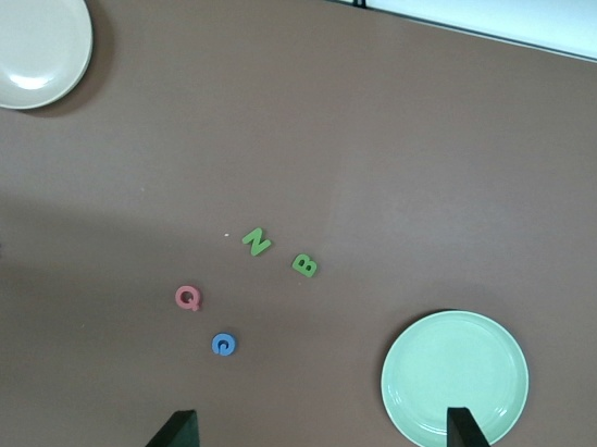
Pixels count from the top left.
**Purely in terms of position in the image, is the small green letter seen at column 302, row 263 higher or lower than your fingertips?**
higher

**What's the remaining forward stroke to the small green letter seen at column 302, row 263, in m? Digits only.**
0.423

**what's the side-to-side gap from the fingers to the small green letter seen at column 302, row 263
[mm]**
left: 51

